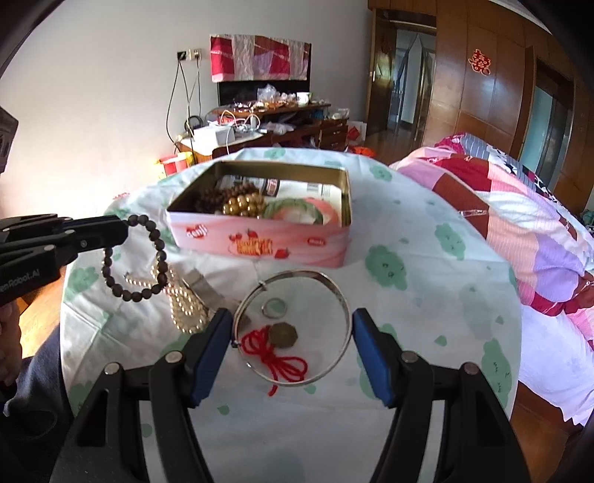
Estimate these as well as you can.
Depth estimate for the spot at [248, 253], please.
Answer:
Approx. 228 mm.
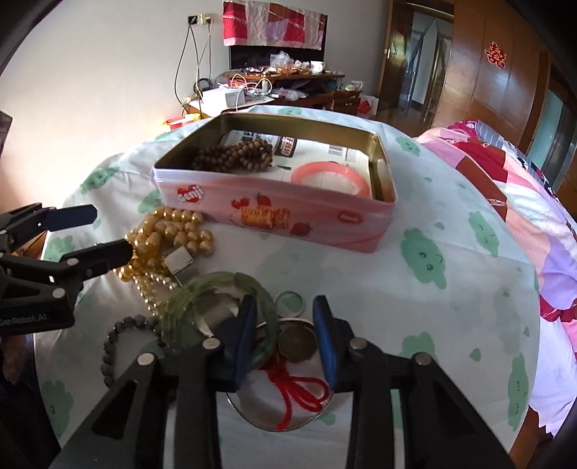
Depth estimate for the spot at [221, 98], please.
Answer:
Approx. 895 mm.
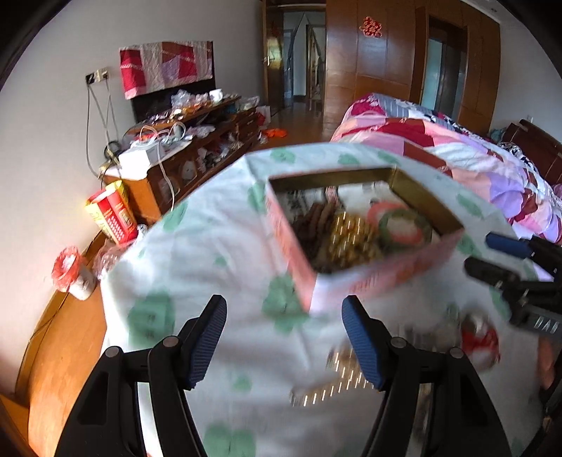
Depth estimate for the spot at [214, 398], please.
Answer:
Approx. 109 mm.
